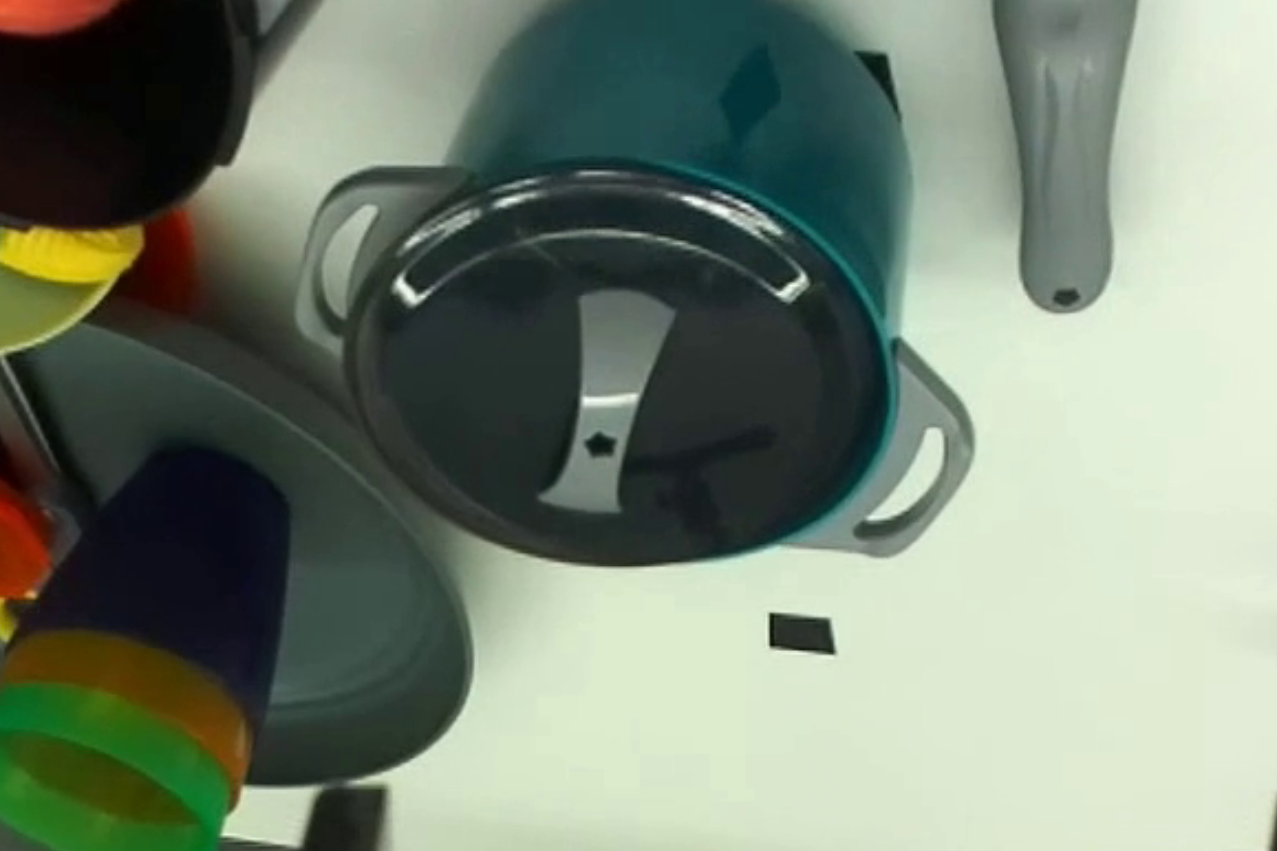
Would it be a mistake to describe the lid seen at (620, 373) as being to the right of the grey handle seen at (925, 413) in this photo? -> Yes.
Suppose I flip the picture like a mirror. Where does the grey handle land relative to the lid: left or right? -> Left.
